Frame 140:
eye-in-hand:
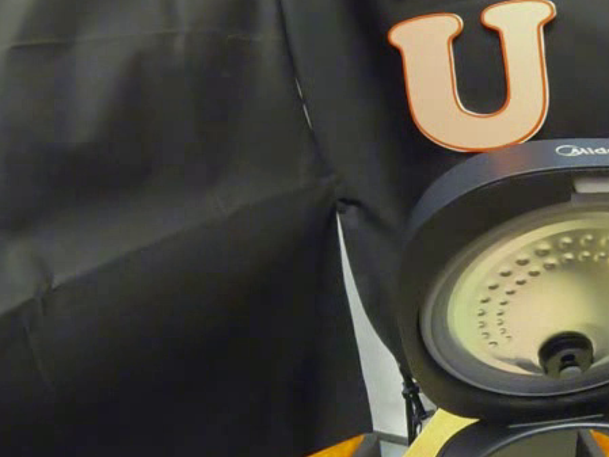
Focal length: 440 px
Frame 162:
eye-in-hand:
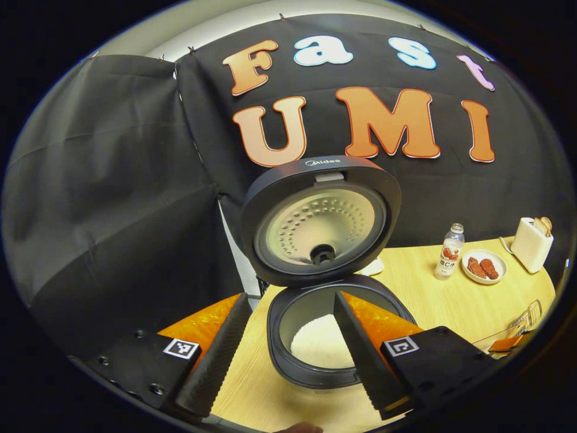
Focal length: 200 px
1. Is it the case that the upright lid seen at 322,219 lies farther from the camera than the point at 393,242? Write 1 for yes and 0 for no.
0
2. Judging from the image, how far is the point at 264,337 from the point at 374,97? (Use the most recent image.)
About 88.1 cm.
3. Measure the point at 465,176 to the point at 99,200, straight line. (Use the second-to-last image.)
About 56.4 cm.
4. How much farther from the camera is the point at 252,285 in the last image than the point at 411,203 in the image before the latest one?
31.3 cm.
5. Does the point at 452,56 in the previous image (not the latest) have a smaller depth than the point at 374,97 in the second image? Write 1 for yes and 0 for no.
0
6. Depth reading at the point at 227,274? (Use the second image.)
About 104.8 cm.
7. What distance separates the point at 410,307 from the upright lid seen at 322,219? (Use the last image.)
About 38.2 cm.
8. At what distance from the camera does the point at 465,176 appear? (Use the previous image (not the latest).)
About 20.2 cm.
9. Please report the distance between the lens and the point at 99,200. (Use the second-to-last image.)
About 60.4 cm.
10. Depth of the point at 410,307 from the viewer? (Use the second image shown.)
About 36.4 cm.
